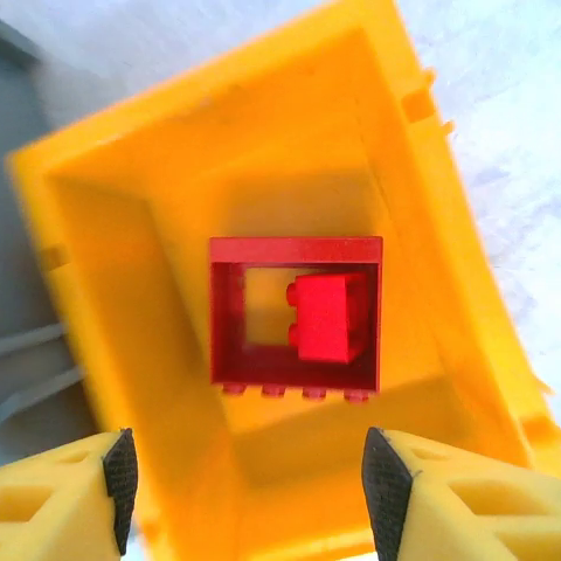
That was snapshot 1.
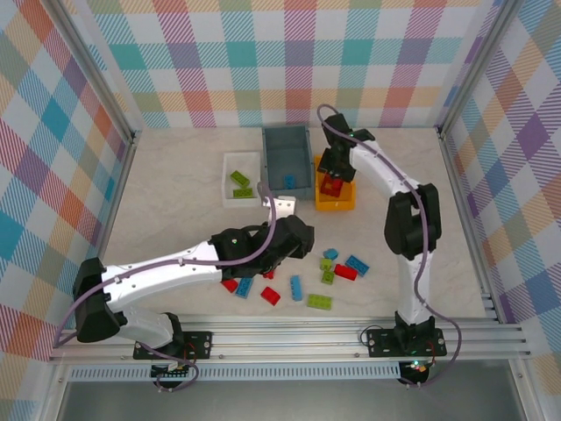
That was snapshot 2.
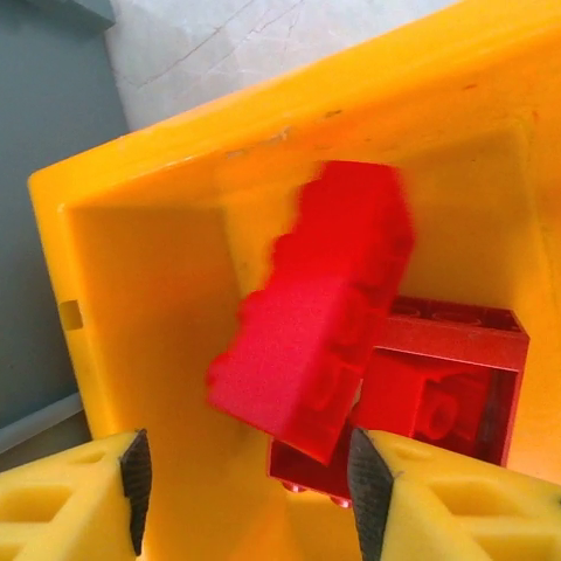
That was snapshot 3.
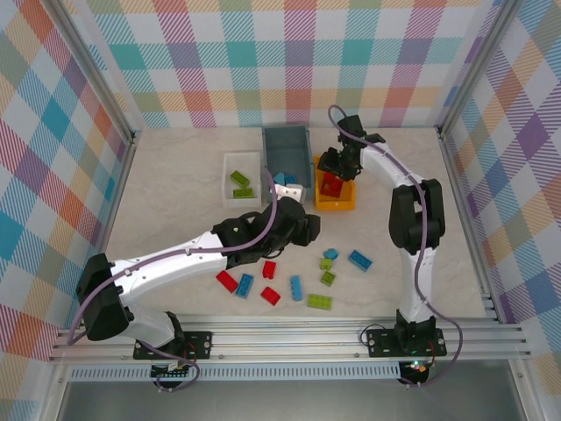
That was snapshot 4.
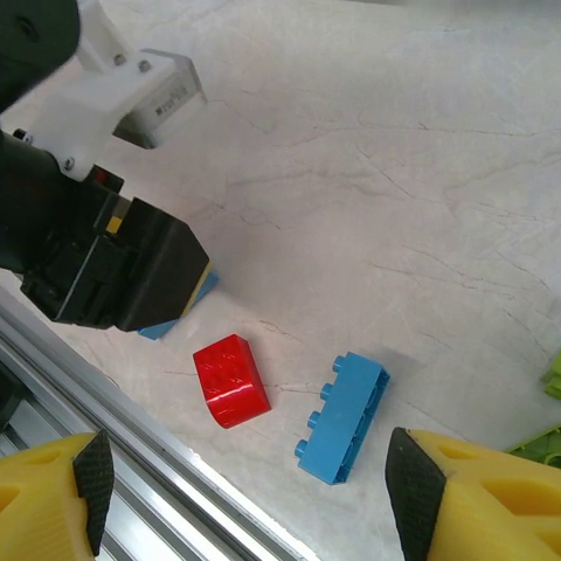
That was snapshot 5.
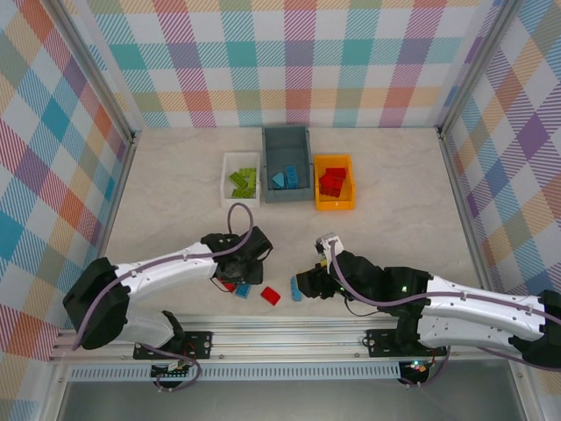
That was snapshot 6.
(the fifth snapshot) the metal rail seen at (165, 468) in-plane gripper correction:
left 5.0 cm and down 16.2 cm
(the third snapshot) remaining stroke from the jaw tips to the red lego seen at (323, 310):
2.4 cm
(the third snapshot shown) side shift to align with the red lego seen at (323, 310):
right 1.7 cm
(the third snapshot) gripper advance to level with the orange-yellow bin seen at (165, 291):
4.8 cm
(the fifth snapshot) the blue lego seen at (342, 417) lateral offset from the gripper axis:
right 4.8 cm
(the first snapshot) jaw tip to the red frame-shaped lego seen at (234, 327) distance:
10.5 cm
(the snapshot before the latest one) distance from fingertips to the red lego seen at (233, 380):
17.9 cm
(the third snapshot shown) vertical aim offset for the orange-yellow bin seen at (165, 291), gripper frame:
up 1.3 cm
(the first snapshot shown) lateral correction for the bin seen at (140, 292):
left
